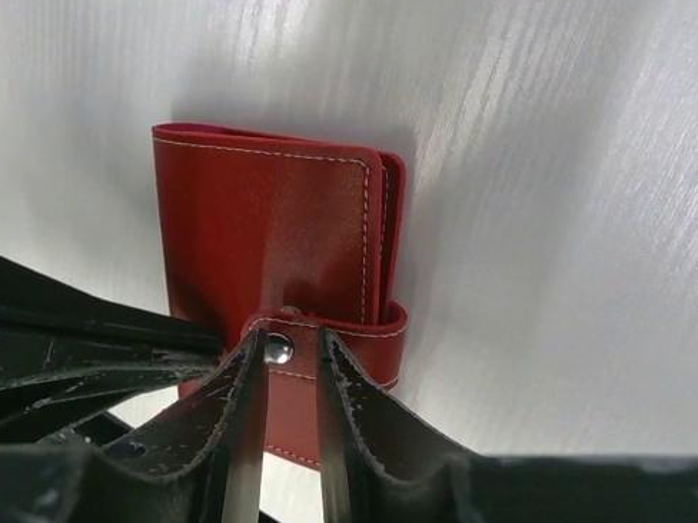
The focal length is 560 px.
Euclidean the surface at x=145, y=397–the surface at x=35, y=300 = 4 in.
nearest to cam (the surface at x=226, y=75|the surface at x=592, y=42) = The surface at x=592, y=42.
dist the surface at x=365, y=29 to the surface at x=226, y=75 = 2 in.
